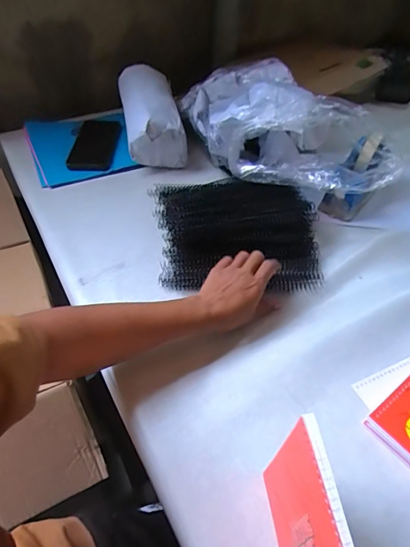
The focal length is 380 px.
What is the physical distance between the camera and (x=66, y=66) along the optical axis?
918 millimetres

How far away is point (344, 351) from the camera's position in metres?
0.492

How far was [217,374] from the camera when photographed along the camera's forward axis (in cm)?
45.6

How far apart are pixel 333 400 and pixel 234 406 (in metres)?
0.118

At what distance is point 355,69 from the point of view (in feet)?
3.099

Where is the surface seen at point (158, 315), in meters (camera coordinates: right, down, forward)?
(-0.053, 0.049, 0.440)

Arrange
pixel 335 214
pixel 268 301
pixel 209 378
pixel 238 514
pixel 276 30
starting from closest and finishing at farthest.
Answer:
pixel 238 514, pixel 209 378, pixel 268 301, pixel 335 214, pixel 276 30

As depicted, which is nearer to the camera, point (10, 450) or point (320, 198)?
point (10, 450)

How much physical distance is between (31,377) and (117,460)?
0.787 m

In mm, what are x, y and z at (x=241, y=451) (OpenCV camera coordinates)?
(40, 191, 401)

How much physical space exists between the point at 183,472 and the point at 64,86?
36.12 inches

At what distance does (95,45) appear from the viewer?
35.01 inches

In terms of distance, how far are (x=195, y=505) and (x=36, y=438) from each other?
0.311m

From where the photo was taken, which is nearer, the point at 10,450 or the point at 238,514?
the point at 238,514

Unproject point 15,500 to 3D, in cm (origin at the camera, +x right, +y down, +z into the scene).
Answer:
(-27.4, 32.9, 53.7)

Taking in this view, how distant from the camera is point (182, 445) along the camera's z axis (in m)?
0.403

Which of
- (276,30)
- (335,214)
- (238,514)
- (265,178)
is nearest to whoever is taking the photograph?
(238,514)

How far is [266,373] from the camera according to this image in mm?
460

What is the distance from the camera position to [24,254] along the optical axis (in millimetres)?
777

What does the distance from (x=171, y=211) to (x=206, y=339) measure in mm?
213

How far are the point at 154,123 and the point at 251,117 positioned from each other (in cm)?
19.6

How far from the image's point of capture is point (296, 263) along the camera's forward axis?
58.7cm

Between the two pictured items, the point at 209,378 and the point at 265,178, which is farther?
the point at 265,178
